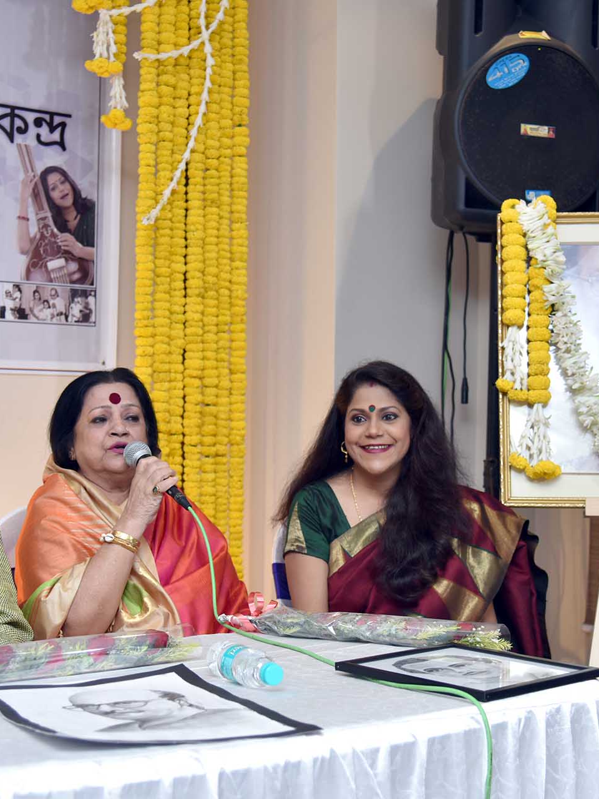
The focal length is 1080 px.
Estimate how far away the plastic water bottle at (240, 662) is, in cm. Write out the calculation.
Edge pixels: (207, 653), (283, 679)
Actual size ~ 11.1 cm
Size in pixels = sqrt((283 - 207)**2 + (679 - 653)**2) = 80 px
Distance = focal length * actual size / size in pixels = 1080 * 11.1 / 80 = 149.8 cm
